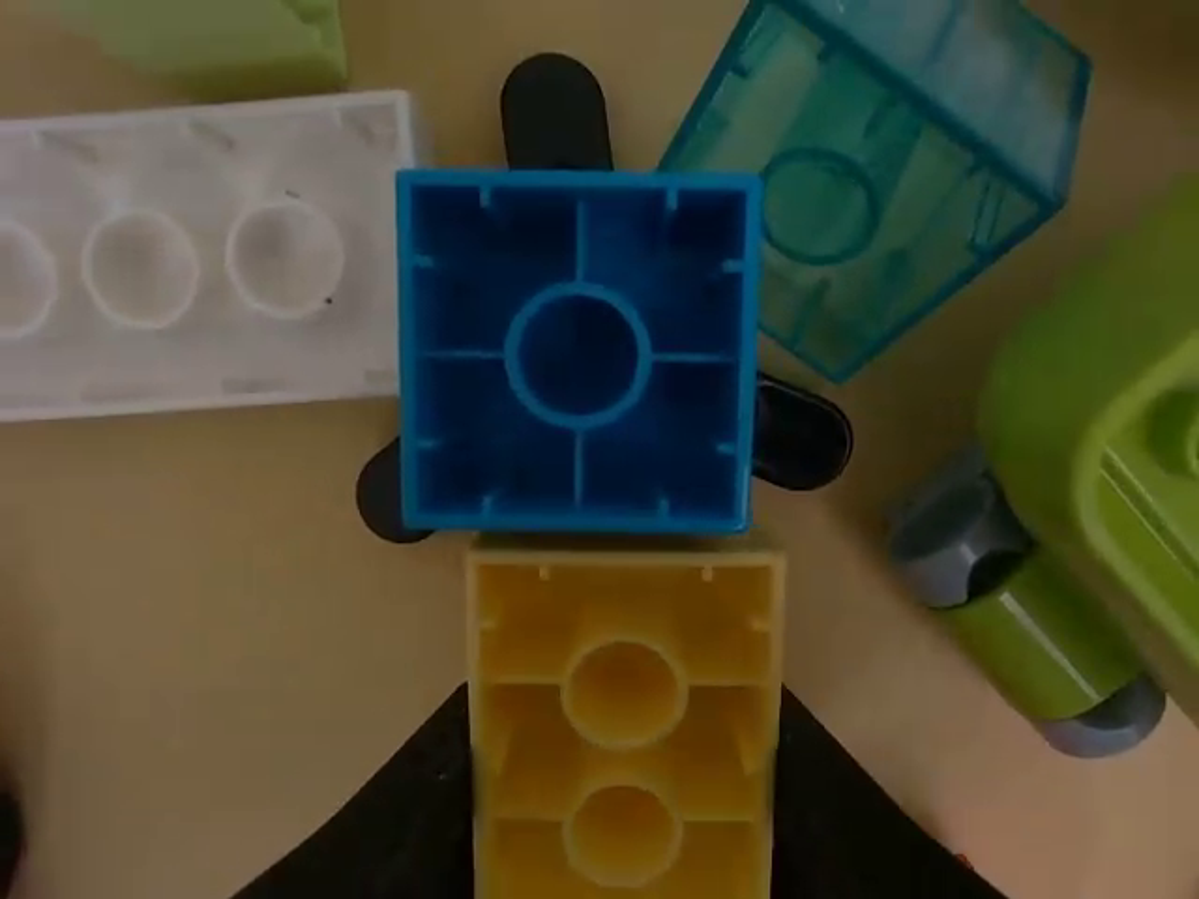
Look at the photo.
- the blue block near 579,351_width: 3 cm
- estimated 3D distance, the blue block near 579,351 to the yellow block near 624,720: 4 cm
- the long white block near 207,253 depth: 8 cm
